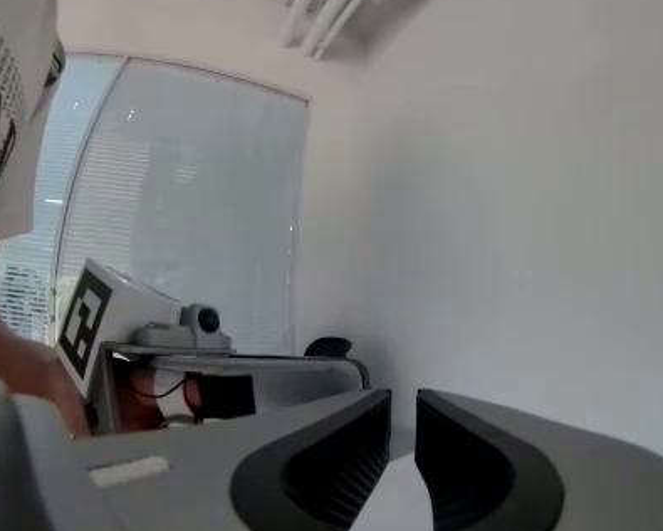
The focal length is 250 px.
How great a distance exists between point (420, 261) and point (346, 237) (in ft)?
2.047

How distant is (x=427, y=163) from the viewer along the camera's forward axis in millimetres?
863

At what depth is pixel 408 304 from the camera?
36.38 inches

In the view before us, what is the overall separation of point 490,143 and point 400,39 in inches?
40.13

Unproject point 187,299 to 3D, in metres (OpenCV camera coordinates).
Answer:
(-0.659, 0.151, 1.132)

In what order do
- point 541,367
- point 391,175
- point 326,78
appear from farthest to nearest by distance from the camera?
point 326,78, point 391,175, point 541,367

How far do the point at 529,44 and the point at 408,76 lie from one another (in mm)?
635

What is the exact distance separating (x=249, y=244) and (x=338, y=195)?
21.84 inches

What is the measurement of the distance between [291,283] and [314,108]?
104.3 centimetres

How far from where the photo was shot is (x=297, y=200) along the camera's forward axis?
1.358 metres

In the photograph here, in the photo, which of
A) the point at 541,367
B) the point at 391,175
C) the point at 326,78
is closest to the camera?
the point at 541,367

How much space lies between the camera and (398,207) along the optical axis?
1018 millimetres

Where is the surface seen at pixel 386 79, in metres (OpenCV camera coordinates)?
(0.250, -1.010, 1.176)

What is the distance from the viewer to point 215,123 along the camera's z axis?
1.224m

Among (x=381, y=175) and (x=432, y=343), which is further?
(x=381, y=175)

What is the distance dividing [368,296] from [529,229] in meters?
0.810

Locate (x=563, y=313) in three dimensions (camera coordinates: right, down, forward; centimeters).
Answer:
(50.6, 11.1, 40.7)

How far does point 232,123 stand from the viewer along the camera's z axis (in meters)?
1.255

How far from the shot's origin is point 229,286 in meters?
1.206

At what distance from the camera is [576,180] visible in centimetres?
38.0

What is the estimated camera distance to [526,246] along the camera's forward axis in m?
0.503

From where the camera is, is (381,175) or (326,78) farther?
(326,78)
